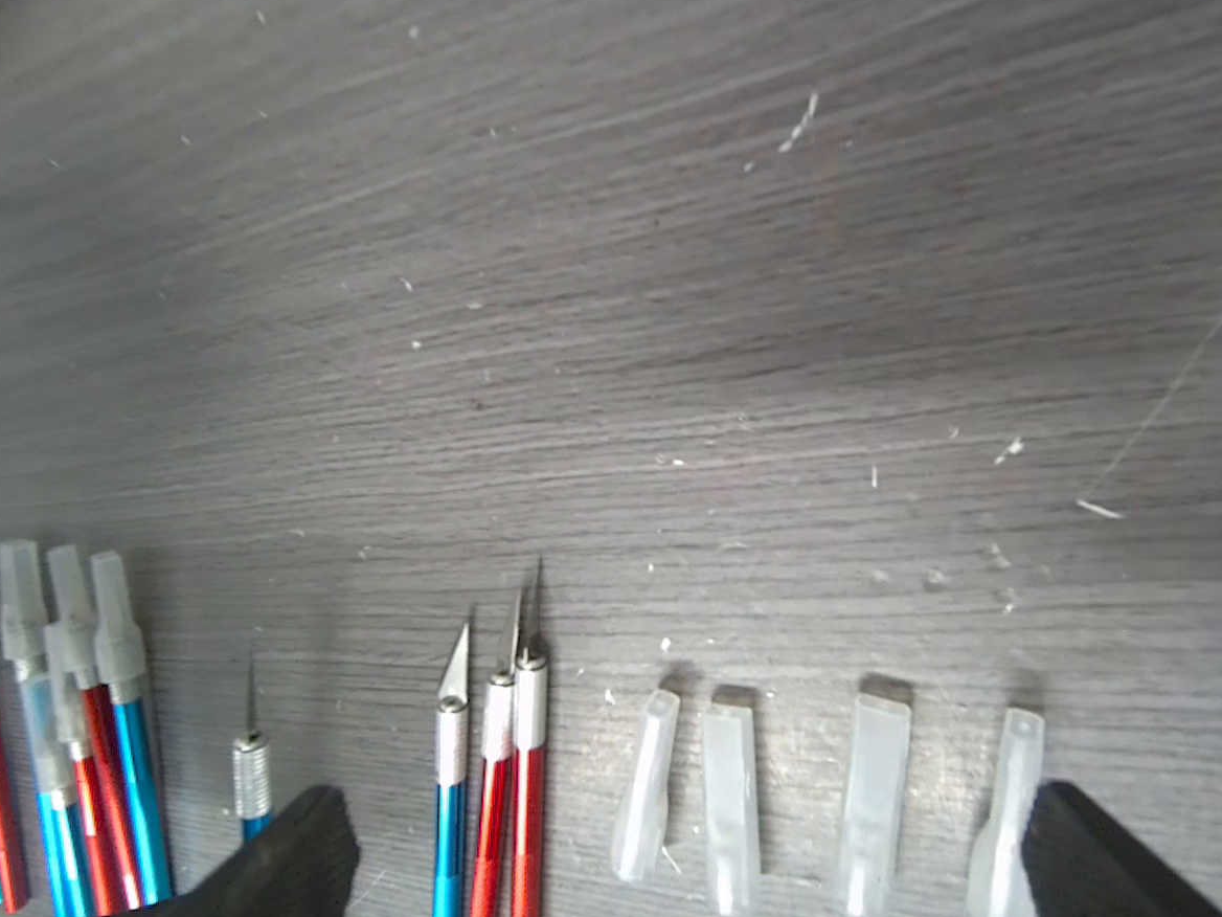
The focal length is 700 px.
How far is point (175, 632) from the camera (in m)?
0.245
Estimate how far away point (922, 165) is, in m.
0.134
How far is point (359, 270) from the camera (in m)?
0.192
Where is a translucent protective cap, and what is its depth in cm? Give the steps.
Position in the image: (643, 810)
Edges: (630, 883), (666, 691)
Size in pixels = √((666 - 630)² + (883 - 691)²) = 195 px
True size ≈ 4.7 cm
Depth = focal length × true size / size in pixels = 700 × 4.7 / 195 = 16.9 cm
